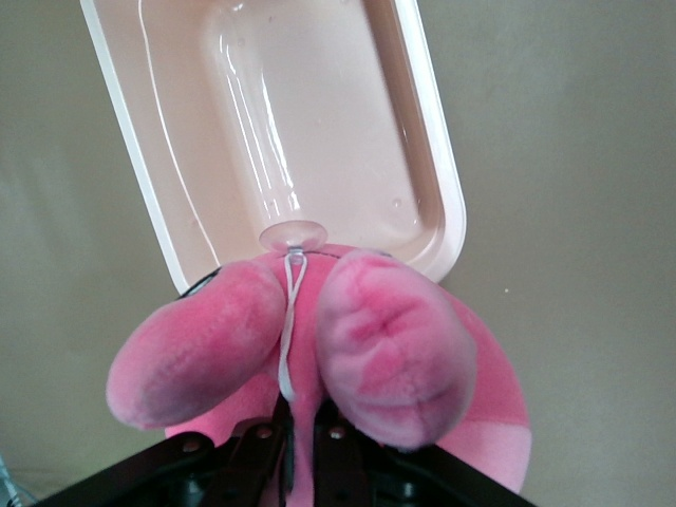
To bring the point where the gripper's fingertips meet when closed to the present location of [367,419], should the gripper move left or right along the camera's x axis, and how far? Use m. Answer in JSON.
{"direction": "right", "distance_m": 0.018}

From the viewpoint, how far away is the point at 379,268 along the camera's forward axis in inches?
5.06

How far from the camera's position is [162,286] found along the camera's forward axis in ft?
1.67

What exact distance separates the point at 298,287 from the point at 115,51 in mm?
299

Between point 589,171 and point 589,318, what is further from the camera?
point 589,318

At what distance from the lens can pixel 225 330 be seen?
122 millimetres

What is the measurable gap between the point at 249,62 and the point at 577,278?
39.4 centimetres

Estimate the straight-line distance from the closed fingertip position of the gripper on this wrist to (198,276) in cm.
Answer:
22.2

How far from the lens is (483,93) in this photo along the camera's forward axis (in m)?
0.38

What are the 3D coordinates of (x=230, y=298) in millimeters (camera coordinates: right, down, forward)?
(-35, 14, 131)

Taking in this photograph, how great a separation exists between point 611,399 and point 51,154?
2.297 feet

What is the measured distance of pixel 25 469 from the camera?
2.104 feet

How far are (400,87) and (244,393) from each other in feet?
1.12

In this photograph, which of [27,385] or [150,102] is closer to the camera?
[150,102]

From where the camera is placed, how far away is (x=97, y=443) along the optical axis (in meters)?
0.59

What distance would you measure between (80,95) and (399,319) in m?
0.53

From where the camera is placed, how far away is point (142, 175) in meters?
0.33

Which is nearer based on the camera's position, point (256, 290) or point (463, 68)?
point (256, 290)

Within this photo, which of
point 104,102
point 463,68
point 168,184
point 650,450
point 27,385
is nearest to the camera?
point 168,184

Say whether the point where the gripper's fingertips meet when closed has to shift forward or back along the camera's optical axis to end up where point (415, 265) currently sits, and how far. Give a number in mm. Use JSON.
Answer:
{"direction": "forward", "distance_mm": 150}

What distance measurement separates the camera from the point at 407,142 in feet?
1.31

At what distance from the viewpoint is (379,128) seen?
40.4cm

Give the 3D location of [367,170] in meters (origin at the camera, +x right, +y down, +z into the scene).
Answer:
(0.027, -0.086, 0.415)

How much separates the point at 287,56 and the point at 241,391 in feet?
1.22

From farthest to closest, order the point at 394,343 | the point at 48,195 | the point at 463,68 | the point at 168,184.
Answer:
1. the point at 48,195
2. the point at 463,68
3. the point at 168,184
4. the point at 394,343

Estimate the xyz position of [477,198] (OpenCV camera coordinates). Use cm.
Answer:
(13.4, -5.6, 40.0)

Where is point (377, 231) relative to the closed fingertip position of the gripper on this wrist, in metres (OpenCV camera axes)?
(0.049, -0.084, 0.259)
